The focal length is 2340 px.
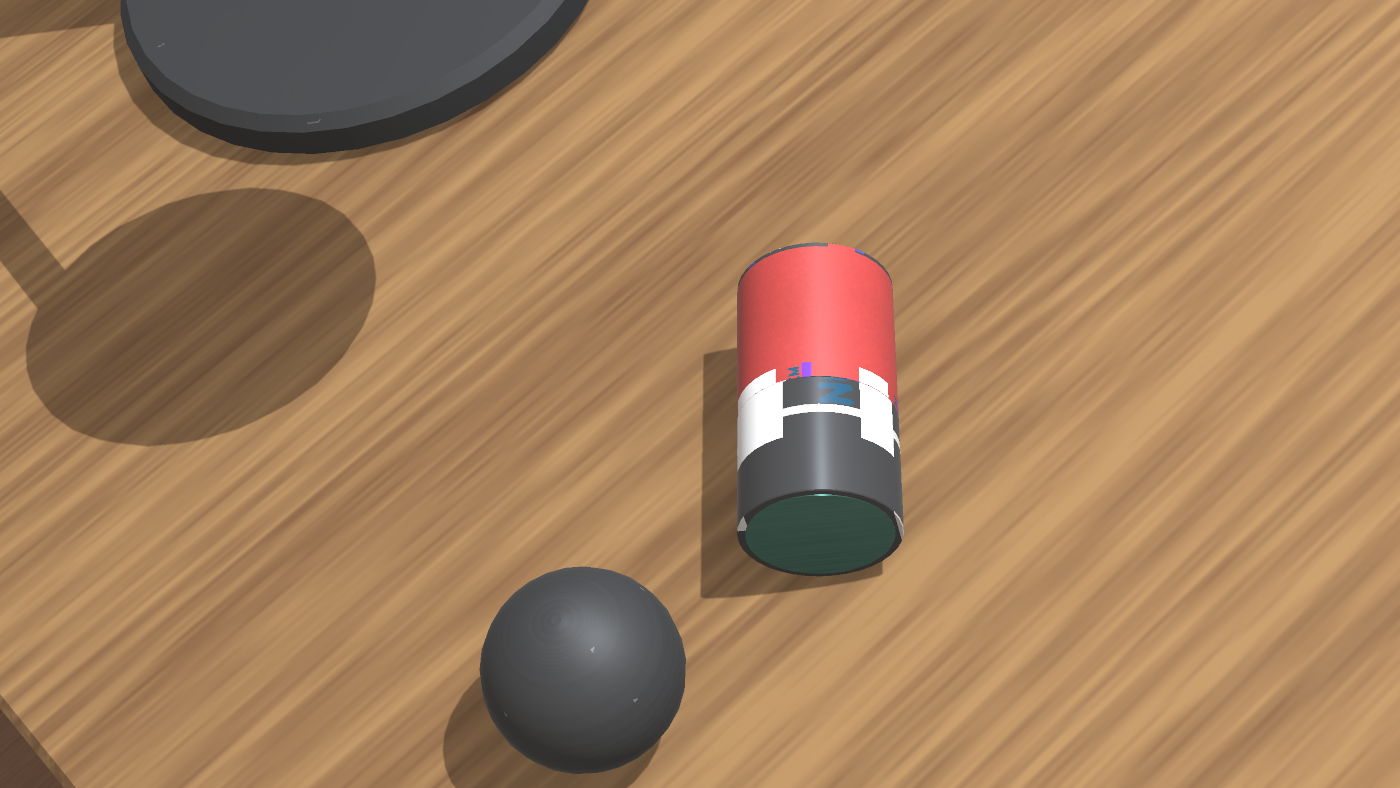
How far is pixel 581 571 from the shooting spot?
0.447 metres

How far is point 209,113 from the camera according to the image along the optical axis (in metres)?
0.573

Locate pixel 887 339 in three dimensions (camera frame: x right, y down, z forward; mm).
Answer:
(38, -11, 479)

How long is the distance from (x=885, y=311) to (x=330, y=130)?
0.157m

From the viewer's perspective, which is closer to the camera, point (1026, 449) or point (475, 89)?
point (1026, 449)

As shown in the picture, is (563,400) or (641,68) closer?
(563,400)

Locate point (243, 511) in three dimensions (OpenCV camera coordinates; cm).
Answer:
(-10.1, 2.6, 51.7)

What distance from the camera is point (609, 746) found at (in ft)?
1.436

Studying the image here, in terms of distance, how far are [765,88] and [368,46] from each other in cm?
9.9

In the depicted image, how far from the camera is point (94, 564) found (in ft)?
1.697

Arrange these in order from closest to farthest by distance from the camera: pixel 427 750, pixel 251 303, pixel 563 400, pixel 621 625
1. pixel 621 625
2. pixel 427 750
3. pixel 563 400
4. pixel 251 303

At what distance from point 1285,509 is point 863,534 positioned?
0.083 m

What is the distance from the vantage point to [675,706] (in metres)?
0.446

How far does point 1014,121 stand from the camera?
1.747 ft

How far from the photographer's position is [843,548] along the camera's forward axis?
18.33 inches

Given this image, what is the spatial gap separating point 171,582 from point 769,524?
0.140 meters

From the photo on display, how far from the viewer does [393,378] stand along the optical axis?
529mm
